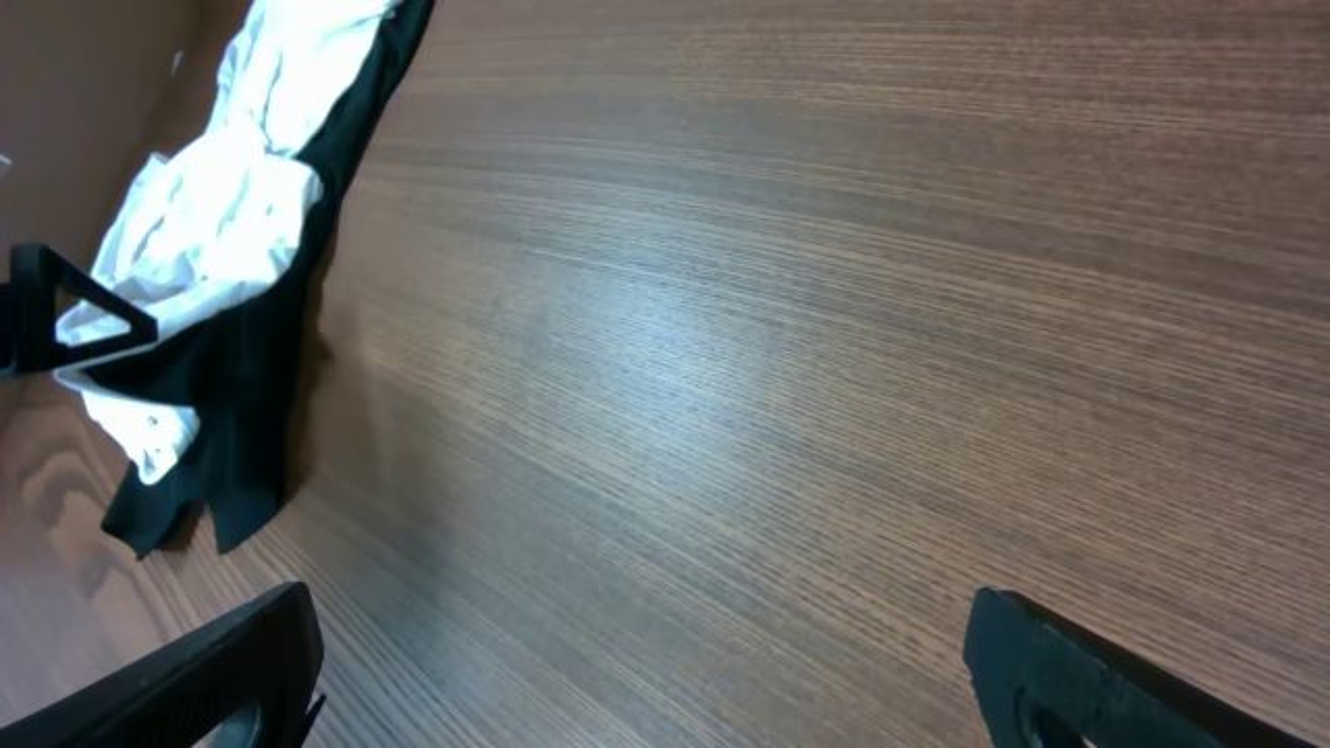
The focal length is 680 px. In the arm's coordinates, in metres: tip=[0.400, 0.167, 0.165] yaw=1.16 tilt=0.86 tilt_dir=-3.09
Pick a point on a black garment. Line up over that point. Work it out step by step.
Black garment: at (219, 370)
Where the gripper would land: (883, 602)
Gap right in the picture ≈ -0.390 m
Gap up in the picture ≈ 0.134 m
Picture right, in the arm's axes = (cos(yaw), sin(yaw)) = (cos(1.16), sin(1.16)) = (0.399, 0.917)
Picture up, in the arm's axes = (-sin(yaw), cos(yaw)) = (-0.917, 0.399)
Move = gap right × picture right + gap up × picture up = -0.390 × (0.399, 0.917) + 0.134 × (-0.917, 0.399) = (-0.278, -0.304) m
New position = tip + move = (0.400, 0.167) + (-0.278, -0.304) = (0.122, -0.137) m
Length of the move = √((-0.278)² + (-0.304)²) = 0.412 m
Lined up already (within 0.02 m)? 0.412 ≥ 0.02, so no
